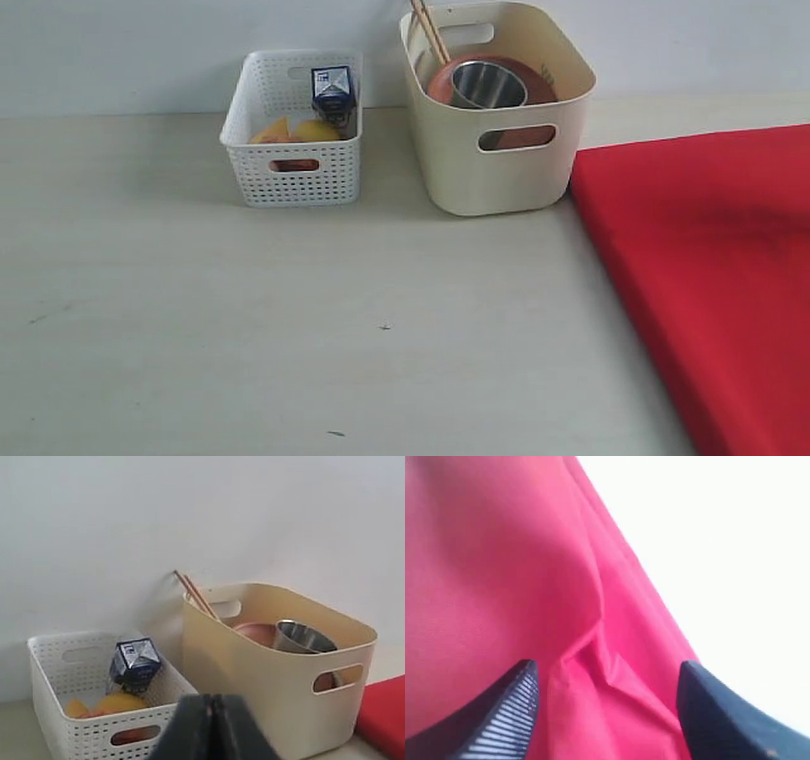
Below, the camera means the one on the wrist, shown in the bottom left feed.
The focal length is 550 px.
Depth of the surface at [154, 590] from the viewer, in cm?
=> 75.5
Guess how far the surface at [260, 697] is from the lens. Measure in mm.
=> 621
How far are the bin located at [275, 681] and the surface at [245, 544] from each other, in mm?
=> 253
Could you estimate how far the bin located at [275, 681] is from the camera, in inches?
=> 23.7
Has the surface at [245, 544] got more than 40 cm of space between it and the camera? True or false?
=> true
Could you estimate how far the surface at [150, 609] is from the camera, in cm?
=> 76.2
